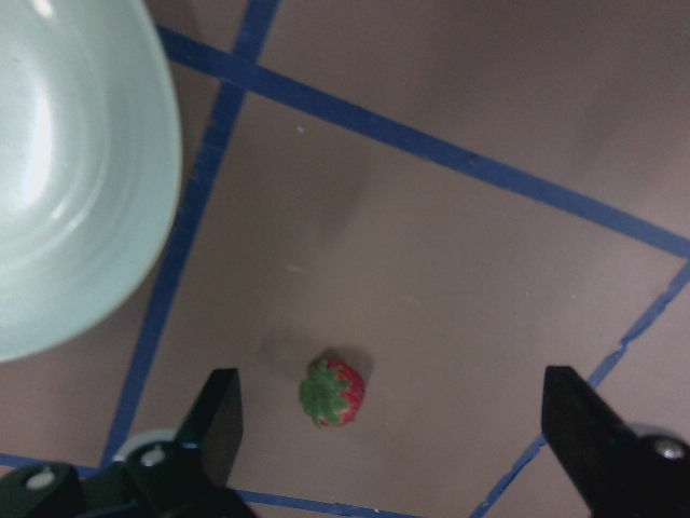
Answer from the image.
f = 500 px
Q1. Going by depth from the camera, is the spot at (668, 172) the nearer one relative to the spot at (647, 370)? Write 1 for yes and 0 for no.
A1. 1

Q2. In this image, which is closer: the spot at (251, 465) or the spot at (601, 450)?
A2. spot at (601, 450)

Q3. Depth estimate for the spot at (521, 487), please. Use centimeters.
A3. 33.4

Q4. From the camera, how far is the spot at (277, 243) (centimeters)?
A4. 22.0

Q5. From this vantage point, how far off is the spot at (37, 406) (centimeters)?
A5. 25.0

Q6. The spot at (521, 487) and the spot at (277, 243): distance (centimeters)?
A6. 24.3

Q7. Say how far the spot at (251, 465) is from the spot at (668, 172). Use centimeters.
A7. 26.4

